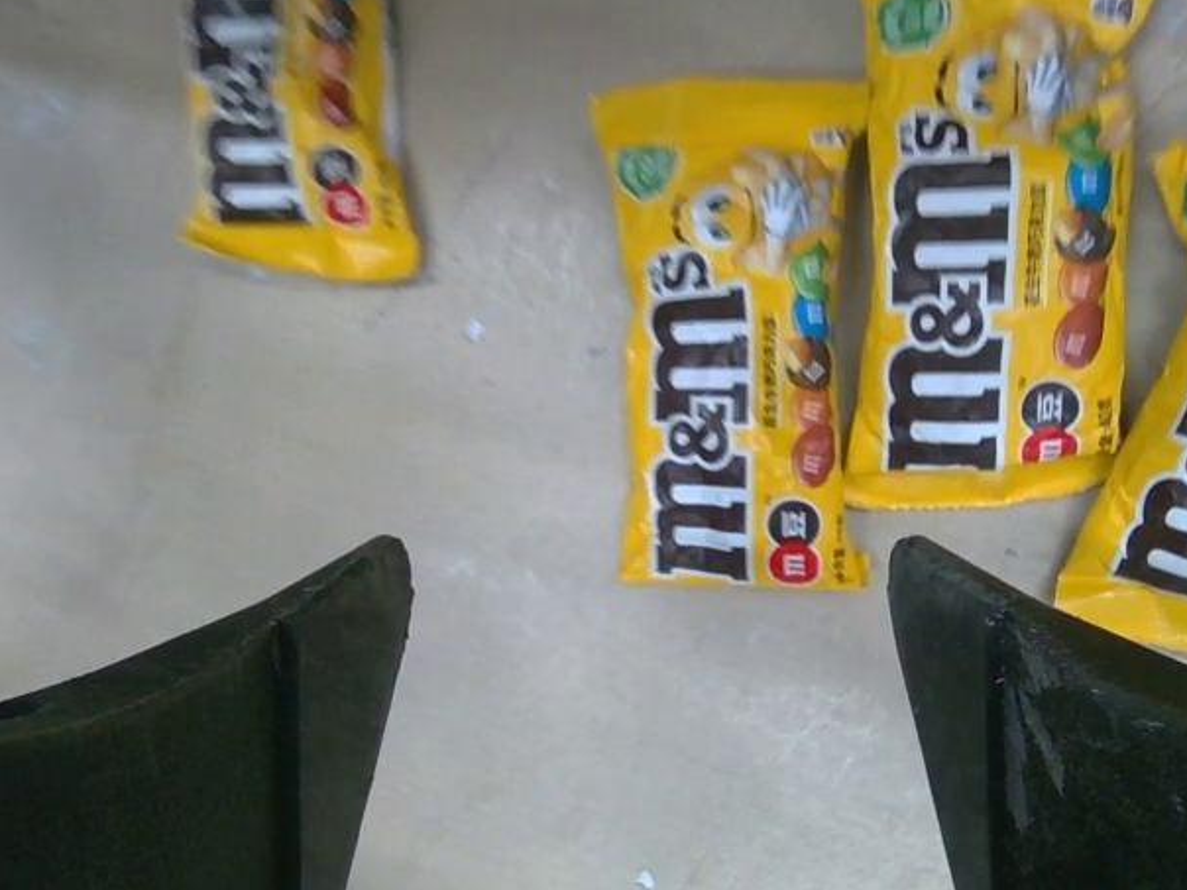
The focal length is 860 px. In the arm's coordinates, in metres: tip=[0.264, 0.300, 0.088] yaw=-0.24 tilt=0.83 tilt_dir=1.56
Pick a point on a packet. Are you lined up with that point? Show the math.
Packet: at (726, 150)
Spot straight below the gripper: (713, 505)
Offset right in the picture ≈ 0.003 m
Offset up in the picture ≈ 0.083 m
Picture right, in the arm's axes = (cos(yaw), sin(yaw)) = (cos(-0.24), sin(-0.24)) = (0.971, -0.238)
Picture up, in the arm's axes = (-sin(yaw), cos(yaw)) = (0.238, 0.971)
Move = offset right × picture right + offset up × picture up = 0.003 × (0.971, -0.238) + 0.083 × (0.238, 0.971) = (0.023, 0.080) m
New position = tip + move = (0.264, 0.300) + (0.023, 0.080) = (0.287, 0.380) m
Length of the move = √(0.023² + 0.080²) = 0.083 m
Lined up (within 0.02 m)? 0.083 ≥ 0.02, so no
